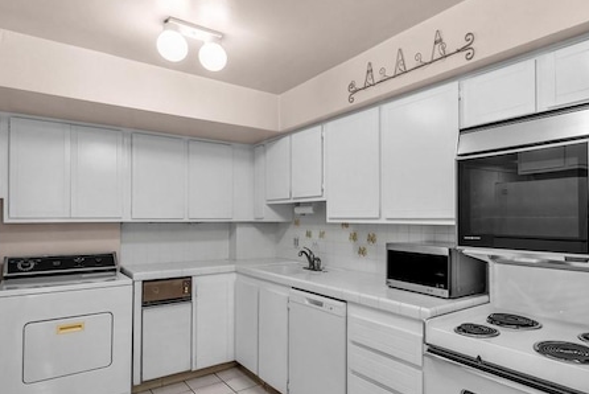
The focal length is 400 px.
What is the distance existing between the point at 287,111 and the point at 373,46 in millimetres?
1073

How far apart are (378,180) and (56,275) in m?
2.50

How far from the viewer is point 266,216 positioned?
3931 mm

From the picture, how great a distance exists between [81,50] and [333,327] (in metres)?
2.31

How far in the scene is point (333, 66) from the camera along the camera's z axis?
9.46 feet

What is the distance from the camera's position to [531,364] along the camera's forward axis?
136 cm

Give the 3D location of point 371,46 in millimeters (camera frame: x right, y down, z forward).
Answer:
(494, -940, 2543)

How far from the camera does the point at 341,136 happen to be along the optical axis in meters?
2.87

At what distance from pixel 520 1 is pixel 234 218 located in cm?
294

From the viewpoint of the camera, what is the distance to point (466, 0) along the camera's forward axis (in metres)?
1.95

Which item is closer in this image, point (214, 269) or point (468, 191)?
point (468, 191)

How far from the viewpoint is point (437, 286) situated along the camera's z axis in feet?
6.79

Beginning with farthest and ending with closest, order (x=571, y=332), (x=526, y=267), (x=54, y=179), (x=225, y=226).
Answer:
(x=225, y=226) → (x=54, y=179) → (x=526, y=267) → (x=571, y=332)

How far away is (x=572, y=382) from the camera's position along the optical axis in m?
1.24

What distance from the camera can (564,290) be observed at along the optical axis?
5.86 ft

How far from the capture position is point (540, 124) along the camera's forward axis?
5.12ft

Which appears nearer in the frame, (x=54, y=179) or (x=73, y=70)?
(x=73, y=70)

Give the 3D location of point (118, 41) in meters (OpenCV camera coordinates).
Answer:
(-1.04, -0.92, 2.60)

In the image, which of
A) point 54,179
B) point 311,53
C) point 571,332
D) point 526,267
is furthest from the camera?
point 54,179

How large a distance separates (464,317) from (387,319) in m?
0.38

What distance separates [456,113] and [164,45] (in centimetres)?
154

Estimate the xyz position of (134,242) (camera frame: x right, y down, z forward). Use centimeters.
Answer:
(-142, 41, 378)

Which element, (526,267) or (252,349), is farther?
(252,349)
